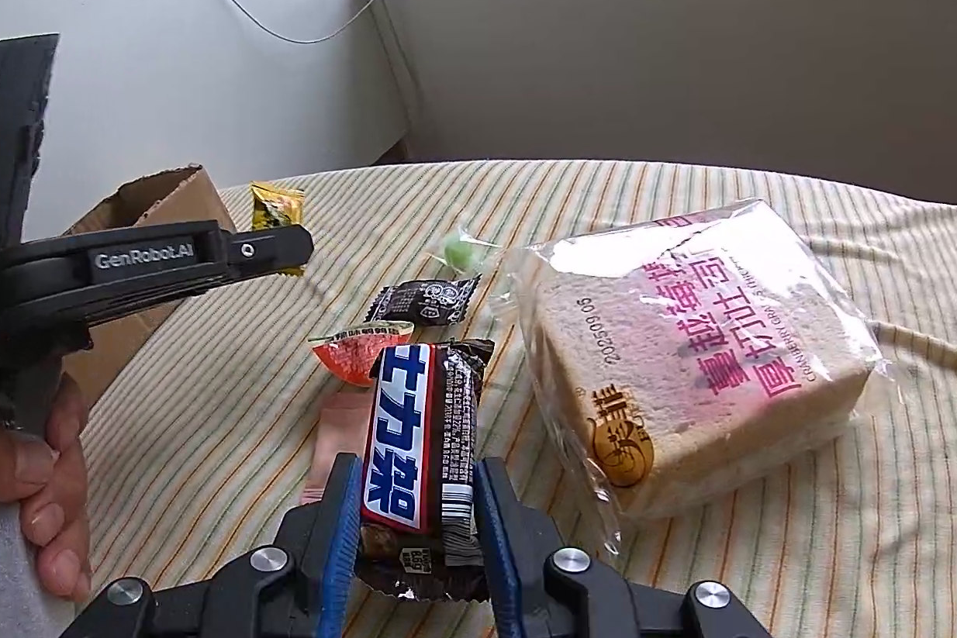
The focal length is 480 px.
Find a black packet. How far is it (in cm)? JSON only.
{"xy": [420, 545], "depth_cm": 9.7}
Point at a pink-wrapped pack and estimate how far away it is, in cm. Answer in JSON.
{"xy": [696, 350], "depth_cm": 10.9}
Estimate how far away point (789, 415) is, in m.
0.096
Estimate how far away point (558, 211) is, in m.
0.232
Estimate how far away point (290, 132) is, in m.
0.553
